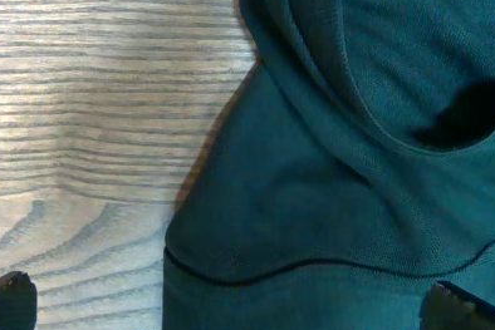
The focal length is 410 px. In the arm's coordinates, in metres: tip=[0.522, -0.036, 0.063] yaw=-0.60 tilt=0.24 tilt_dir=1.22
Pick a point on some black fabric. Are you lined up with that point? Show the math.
Black fabric: pixel (418, 163)
Where the gripper would land: (239, 202)
Offset right in the picture ≈ 0.065 m
Offset up in the picture ≈ 0.018 m
Picture right, in the arm's axes = (cos(yaw), sin(yaw)) = (cos(-0.60), sin(-0.60)) = (0.825, -0.565)
Picture up, in the arm's axes = (-sin(yaw), cos(yaw)) = (0.565, 0.825)
Move = offset right * picture right + offset up * picture up = 0.065 * (0.825, -0.565) + 0.018 * (0.565, 0.825) = (0.064, -0.022) m
New position = tip + move = (0.522, -0.036) + (0.064, -0.022) = (0.586, -0.058) m
Distance to move = sqrt(0.064^2 + (-0.022)^2) = 0.068 m
Lined up (within 0.02 m)? 0.068 >= 0.02, so no
